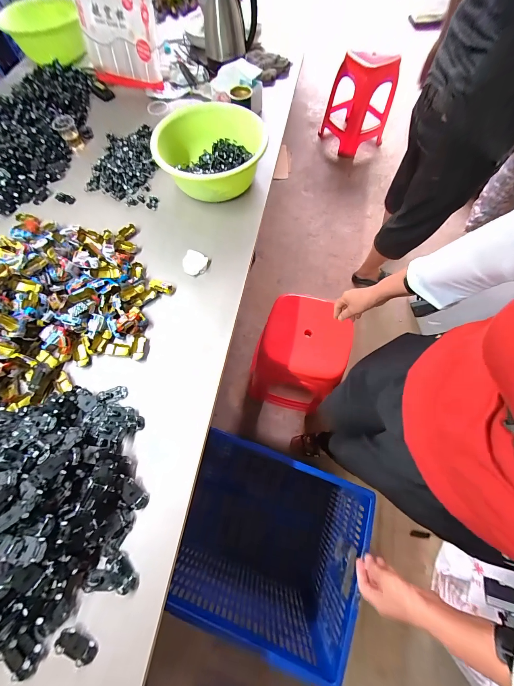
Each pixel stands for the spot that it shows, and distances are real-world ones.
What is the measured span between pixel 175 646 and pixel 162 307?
1468mm

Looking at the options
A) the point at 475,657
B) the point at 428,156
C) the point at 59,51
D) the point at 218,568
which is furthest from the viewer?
the point at 59,51

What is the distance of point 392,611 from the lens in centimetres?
38.6

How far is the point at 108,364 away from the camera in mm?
595

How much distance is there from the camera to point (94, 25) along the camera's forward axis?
0.896 m

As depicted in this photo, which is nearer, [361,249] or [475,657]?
[475,657]

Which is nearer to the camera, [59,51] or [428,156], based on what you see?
[428,156]

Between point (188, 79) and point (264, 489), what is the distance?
5.661ft

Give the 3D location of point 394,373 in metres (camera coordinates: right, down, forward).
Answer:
(0.240, 0.053, 0.441)

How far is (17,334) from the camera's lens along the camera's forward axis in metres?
0.555

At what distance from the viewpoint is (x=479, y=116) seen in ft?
2.333

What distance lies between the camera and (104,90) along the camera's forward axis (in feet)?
3.329

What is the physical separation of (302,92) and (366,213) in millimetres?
1157

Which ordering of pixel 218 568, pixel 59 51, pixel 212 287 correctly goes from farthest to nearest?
pixel 59 51, pixel 218 568, pixel 212 287

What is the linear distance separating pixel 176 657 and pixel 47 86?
2.302 metres

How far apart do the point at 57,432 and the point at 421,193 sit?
1285 millimetres

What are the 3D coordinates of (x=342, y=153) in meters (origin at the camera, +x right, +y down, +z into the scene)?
(0.608, -1.349, 1.804)

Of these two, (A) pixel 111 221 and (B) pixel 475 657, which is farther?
(A) pixel 111 221

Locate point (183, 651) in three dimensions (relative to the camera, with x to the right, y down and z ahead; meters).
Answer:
(-0.317, 1.321, 1.085)

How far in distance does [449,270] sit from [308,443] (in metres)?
0.976

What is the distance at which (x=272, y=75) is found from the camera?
3.257 feet

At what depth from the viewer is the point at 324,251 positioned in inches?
62.50

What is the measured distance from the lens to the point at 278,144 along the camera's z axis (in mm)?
1096
